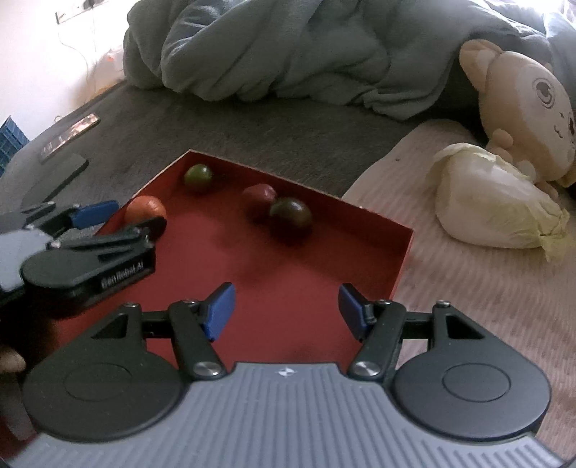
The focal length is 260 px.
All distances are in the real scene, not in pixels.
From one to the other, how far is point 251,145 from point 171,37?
8.21 inches

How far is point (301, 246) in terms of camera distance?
0.727 feet

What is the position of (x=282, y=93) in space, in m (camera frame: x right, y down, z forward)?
(-0.008, -0.198, 0.372)

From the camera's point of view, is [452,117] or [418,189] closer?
[418,189]

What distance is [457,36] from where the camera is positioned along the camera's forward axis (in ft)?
0.721

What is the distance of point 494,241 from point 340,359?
17.2 centimetres

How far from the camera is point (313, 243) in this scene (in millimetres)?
222

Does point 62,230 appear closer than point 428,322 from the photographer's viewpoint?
No

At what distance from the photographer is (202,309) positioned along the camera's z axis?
0.093m

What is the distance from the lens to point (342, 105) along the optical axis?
373 mm

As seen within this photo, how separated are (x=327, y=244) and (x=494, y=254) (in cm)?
16.4

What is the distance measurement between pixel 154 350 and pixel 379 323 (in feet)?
0.498

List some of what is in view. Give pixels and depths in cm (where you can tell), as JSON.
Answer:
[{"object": "red tray", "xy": [363, 252], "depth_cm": 21.2}, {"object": "cabbage", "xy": [493, 205], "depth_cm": 17.5}, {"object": "plush toy", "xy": [521, 104]}]

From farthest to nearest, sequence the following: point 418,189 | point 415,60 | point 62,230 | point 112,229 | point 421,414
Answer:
point 415,60
point 418,189
point 112,229
point 62,230
point 421,414

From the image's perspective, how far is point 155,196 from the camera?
255 millimetres

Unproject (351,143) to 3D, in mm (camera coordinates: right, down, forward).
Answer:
(79, -99, 313)

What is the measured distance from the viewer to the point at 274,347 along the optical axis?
0.170 meters

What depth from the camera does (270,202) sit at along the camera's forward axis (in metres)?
0.225
